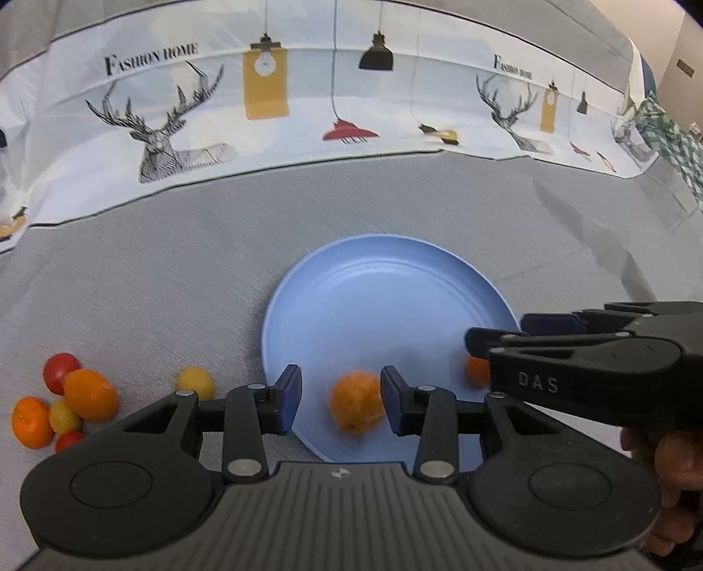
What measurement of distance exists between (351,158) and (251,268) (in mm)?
199

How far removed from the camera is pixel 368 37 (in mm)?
370

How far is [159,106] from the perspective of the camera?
0.336 meters

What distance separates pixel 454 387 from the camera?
22.6 centimetres

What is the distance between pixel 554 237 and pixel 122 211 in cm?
51.8

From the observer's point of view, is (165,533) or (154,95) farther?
(154,95)

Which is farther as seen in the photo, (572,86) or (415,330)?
(572,86)

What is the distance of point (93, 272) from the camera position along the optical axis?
0.770ft

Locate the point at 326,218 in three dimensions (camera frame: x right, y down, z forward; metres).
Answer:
(-0.016, -0.074, 0.311)

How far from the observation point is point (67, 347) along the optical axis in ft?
0.632

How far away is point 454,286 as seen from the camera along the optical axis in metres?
0.277

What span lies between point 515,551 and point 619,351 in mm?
104

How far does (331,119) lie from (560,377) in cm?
43.8

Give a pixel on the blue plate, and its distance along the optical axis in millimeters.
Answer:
(387, 299), 263 millimeters

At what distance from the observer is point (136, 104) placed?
1.041 feet

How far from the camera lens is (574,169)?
525 millimetres

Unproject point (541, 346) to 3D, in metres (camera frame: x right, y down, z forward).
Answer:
(0.092, 0.024, 0.131)

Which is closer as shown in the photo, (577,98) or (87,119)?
(87,119)
